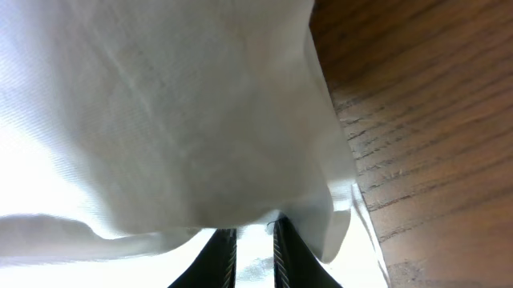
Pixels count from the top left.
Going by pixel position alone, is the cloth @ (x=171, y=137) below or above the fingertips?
above
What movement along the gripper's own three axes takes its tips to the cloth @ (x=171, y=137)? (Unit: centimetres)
left by 2.5, up by 4.0 and forward by 0.1
